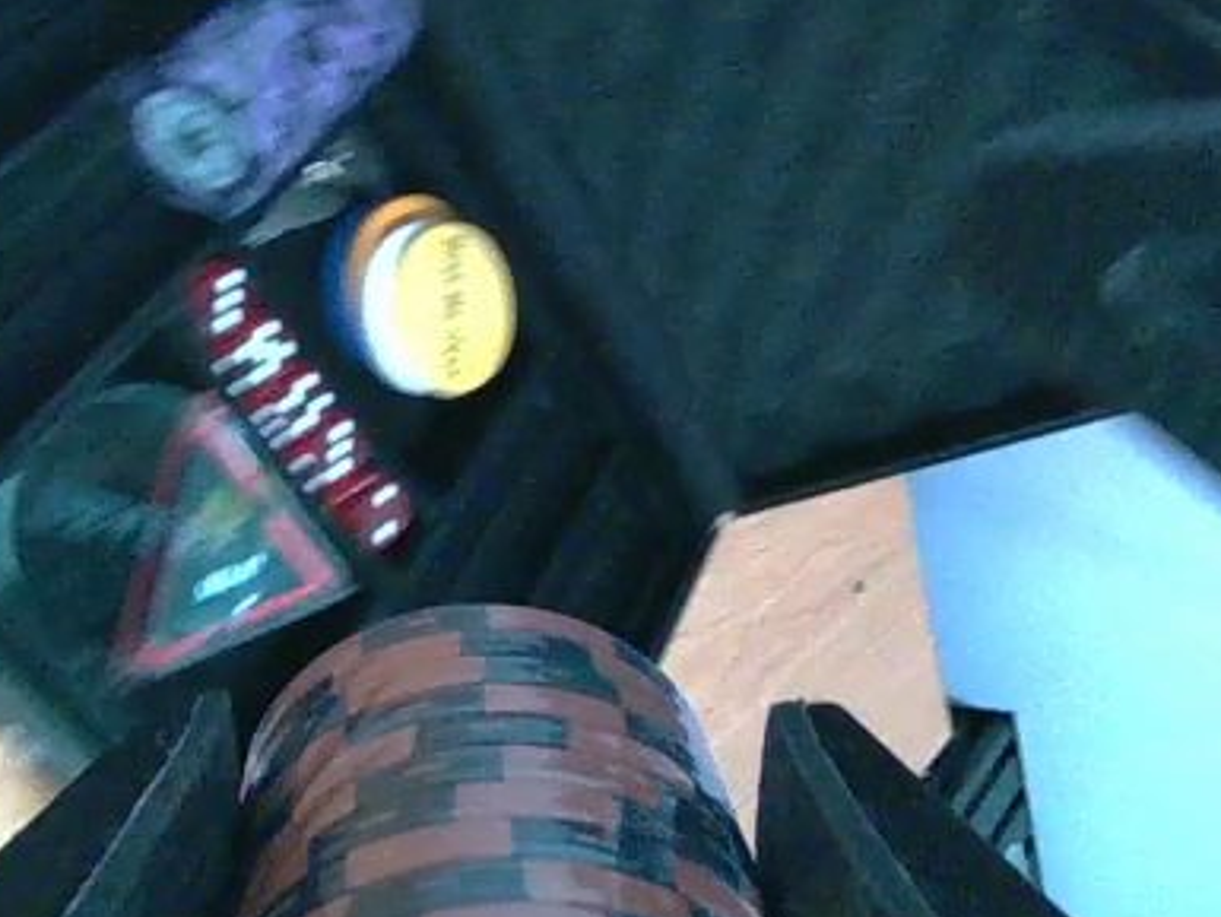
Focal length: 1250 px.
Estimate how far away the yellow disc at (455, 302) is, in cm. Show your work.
Physical size ≈ 4.8 cm
Opposite edges: (448, 223), (464, 394)
Size in the image = √((464 − 448)² + (394 − 223)²) = 172 px
Distance from the camera = focal length × physical size / size in the image = 1250 × 4.8 / 172 = 34.9 cm
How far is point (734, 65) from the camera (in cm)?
35.4
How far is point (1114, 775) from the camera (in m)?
0.67
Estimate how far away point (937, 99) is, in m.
0.35
